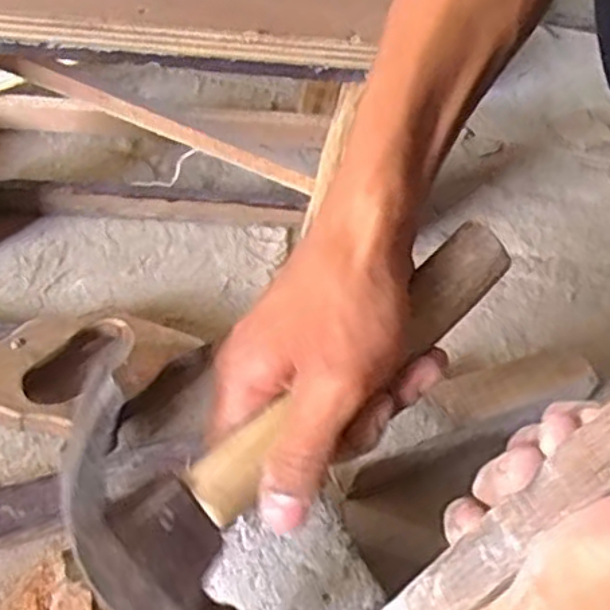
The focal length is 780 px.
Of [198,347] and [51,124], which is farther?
[51,124]

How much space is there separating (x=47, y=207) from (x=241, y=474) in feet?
1.124

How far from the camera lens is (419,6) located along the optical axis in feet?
1.082

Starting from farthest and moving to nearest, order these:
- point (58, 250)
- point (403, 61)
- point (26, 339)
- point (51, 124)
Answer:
point (51, 124)
point (58, 250)
point (26, 339)
point (403, 61)

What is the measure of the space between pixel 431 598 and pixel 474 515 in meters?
0.034

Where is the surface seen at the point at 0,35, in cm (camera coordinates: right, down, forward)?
(-16.4, -14.5, 39.3)

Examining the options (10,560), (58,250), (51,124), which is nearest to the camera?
(10,560)

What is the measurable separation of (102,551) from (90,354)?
244 millimetres

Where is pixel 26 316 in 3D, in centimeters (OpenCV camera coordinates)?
(-18.9, 0.6, 51.8)

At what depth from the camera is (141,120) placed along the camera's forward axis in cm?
50.8

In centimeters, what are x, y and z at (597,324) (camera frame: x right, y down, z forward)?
(21.4, 1.0, 60.1)

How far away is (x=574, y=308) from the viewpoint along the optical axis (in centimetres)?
61.6

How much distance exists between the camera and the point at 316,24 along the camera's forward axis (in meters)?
0.419

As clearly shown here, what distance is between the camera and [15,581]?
1.397ft

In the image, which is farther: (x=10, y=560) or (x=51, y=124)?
(x=51, y=124)

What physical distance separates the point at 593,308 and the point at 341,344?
15.09 inches

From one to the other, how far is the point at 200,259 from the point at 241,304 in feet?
0.170

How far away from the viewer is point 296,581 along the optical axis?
0.382m

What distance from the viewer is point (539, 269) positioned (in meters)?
0.637

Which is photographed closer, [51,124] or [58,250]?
[58,250]

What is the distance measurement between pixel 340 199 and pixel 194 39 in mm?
155

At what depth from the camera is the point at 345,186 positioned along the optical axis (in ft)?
1.041

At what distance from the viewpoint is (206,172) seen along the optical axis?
64.2 centimetres
